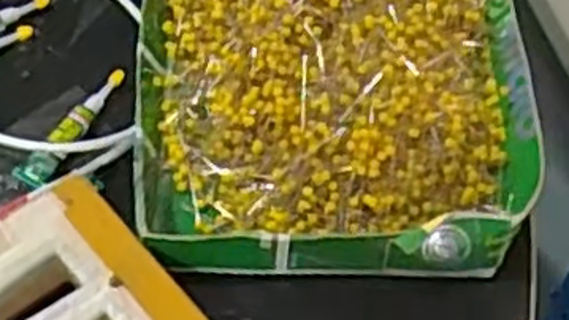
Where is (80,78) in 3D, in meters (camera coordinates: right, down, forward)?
(-0.120, -0.048, 0.594)

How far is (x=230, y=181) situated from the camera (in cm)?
54.1

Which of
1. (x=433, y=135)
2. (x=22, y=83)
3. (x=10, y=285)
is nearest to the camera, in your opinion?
(x=10, y=285)

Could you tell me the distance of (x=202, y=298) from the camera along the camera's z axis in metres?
0.506

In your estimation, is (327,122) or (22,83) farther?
(22,83)

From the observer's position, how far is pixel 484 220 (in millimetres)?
499

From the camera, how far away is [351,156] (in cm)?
52.3

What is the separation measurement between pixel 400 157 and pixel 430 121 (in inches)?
1.02

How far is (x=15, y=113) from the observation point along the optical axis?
22.57 inches

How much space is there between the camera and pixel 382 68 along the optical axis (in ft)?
1.774

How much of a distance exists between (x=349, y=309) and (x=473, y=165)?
0.104 metres

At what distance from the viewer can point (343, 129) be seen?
1.717 feet

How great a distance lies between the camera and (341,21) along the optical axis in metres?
0.556

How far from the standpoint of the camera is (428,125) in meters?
0.531

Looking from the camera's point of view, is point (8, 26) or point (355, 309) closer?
point (355, 309)

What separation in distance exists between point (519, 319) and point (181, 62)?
0.238 meters

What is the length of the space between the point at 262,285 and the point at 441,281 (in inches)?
3.82

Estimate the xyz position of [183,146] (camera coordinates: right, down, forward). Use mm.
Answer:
(-56, -8, 555)

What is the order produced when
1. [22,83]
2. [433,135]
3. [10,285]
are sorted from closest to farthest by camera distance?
[10,285], [433,135], [22,83]

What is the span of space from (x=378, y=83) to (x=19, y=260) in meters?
0.204

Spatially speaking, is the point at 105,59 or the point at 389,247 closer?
the point at 389,247

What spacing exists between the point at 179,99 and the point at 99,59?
68 millimetres

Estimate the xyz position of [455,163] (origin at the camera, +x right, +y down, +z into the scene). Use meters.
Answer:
(0.092, 0.002, 0.536)
